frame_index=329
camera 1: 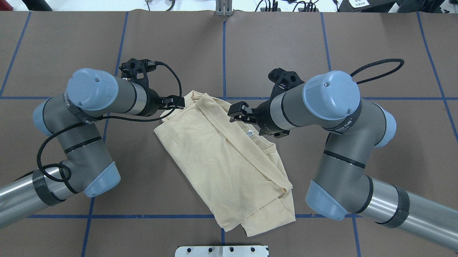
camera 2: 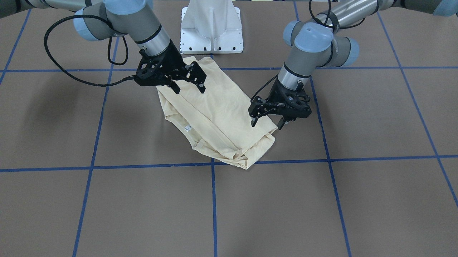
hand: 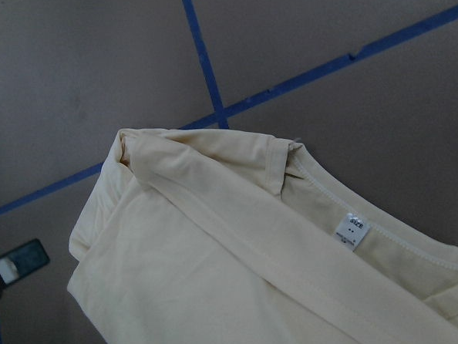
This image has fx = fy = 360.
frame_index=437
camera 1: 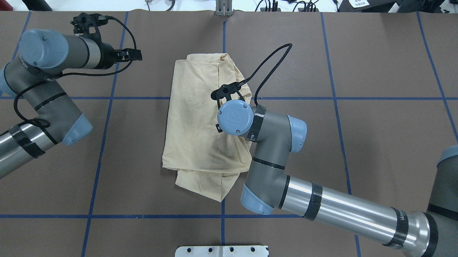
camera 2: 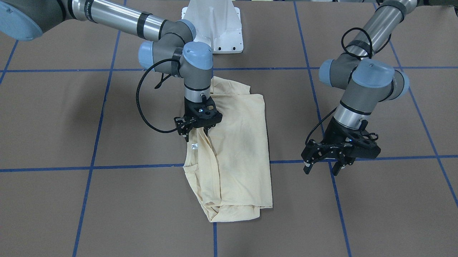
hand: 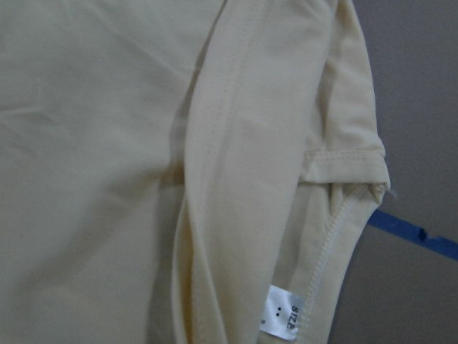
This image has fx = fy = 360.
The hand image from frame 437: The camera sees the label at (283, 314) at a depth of 7 inches.
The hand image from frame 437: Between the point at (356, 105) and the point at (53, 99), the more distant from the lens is the point at (356, 105).
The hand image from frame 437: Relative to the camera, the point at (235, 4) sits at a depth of 8 inches.
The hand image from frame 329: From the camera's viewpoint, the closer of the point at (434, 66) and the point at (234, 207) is the point at (434, 66).
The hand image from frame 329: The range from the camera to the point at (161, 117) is 15 inches.
